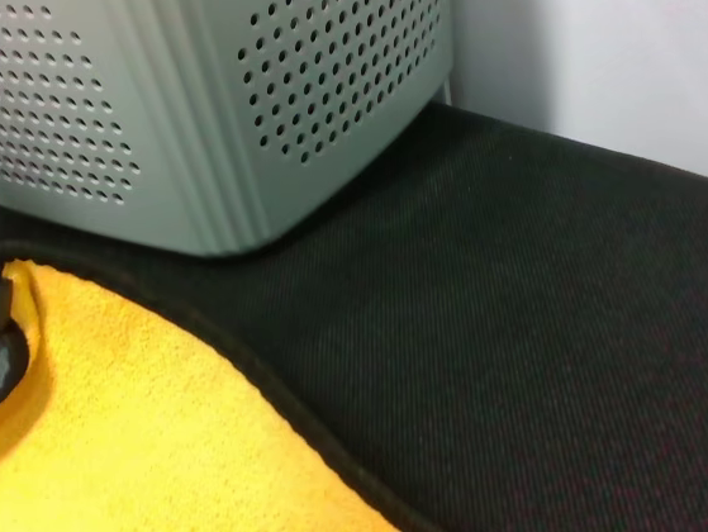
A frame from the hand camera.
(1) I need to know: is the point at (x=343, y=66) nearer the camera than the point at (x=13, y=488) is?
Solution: no
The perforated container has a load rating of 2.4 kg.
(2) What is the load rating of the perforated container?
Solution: The perforated container's load rating is 2.4 kg.
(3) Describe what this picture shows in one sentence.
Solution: A grey plastic container with rows of small holes stands on a black fabric-like surface, with a yellow cloth with a dark edge in the foreground and a pale wall behind.
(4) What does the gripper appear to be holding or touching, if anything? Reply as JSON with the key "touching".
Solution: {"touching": "yellow cloth"}
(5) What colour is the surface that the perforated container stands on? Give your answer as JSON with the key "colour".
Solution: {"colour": "black"}
